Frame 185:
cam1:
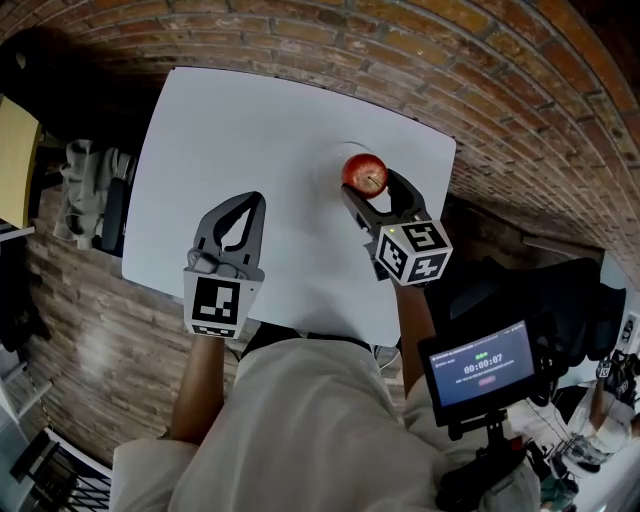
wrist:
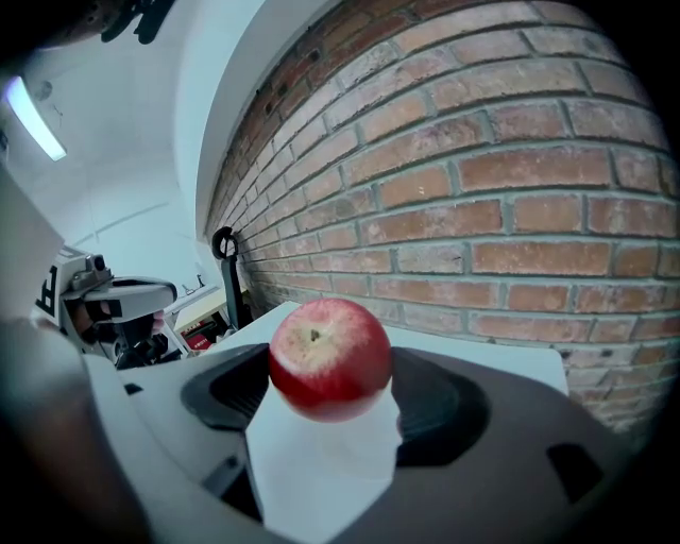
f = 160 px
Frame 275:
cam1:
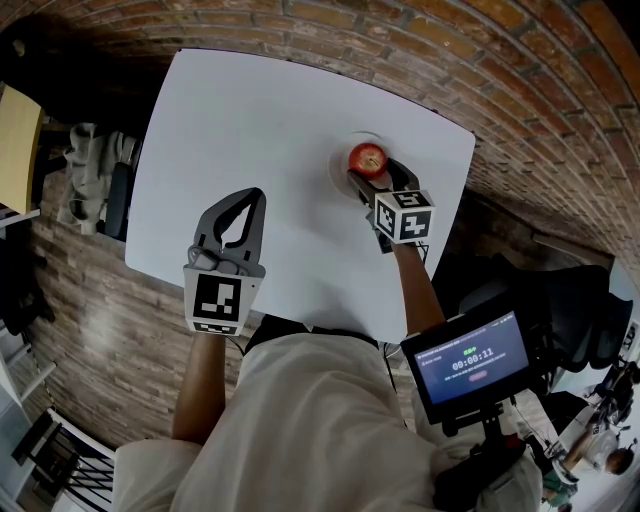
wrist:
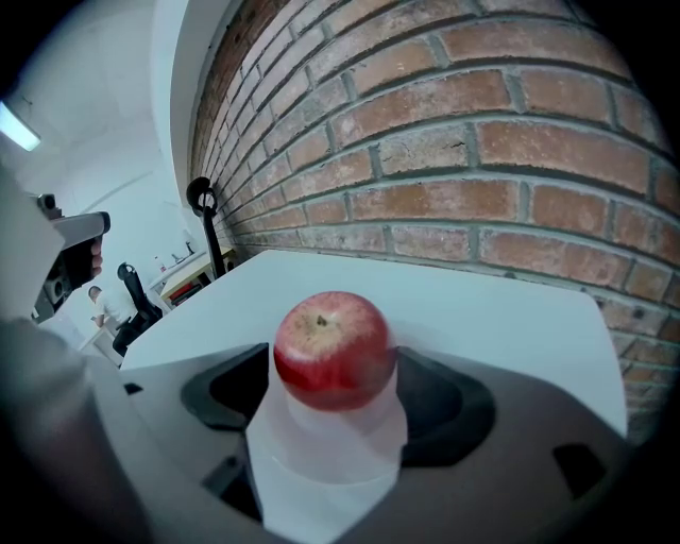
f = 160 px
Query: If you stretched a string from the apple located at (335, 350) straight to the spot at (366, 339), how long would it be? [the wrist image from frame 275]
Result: 1.7 centimetres
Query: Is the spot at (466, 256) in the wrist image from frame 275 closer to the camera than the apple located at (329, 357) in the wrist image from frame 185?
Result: no
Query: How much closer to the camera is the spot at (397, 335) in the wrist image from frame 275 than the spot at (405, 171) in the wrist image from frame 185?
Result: 5.4 centimetres
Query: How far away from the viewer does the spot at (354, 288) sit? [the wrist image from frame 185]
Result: 38.2 centimetres
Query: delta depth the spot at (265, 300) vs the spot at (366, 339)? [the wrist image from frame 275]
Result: 20.8 centimetres
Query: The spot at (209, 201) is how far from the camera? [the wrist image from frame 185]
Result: 88.8 centimetres
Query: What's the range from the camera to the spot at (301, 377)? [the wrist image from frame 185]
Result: 6.5 centimetres
